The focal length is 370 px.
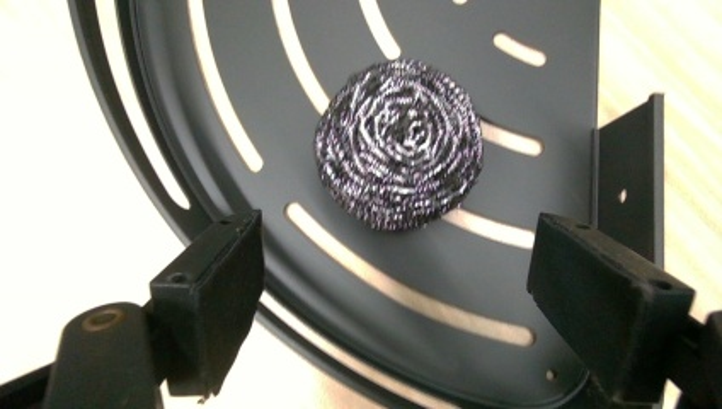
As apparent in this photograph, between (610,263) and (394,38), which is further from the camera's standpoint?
(394,38)

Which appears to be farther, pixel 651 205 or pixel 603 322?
pixel 651 205

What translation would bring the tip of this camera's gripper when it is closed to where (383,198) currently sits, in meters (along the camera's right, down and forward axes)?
(-0.001, -0.008, 0.015)

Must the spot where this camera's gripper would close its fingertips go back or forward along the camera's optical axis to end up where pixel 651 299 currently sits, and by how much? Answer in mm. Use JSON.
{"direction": "back", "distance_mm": 50}

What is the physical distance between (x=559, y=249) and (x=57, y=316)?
0.672ft

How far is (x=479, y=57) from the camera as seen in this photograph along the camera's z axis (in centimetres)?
16.7

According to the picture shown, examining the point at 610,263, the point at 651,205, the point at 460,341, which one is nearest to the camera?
the point at 610,263

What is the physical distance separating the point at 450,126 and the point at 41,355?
0.662ft

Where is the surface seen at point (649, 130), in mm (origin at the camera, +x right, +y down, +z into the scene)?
(100, -26, 127)

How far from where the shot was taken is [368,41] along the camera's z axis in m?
0.17

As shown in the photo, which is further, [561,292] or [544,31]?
[544,31]

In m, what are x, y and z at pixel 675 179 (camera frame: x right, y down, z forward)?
(0.137, -0.011, 0.160)

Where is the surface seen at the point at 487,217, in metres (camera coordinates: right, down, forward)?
(0.055, 0.006, 0.160)

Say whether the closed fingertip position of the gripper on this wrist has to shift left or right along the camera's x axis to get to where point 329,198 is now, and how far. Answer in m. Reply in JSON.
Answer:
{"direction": "left", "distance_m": 0.022}

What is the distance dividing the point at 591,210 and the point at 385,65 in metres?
0.11

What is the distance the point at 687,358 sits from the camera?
0.206 feet

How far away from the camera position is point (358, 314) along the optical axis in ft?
0.52

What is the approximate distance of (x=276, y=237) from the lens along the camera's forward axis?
6.42 inches

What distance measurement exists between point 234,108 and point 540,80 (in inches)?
5.48

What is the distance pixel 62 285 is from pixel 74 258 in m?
0.01

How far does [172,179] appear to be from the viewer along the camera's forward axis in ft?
0.56

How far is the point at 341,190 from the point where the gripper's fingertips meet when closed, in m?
0.03

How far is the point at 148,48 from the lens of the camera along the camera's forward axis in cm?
17.4

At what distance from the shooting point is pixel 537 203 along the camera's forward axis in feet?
0.52

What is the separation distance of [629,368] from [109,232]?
0.636 ft

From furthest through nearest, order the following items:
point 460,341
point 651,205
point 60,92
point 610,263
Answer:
point 60,92
point 460,341
point 651,205
point 610,263

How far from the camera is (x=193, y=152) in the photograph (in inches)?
6.60
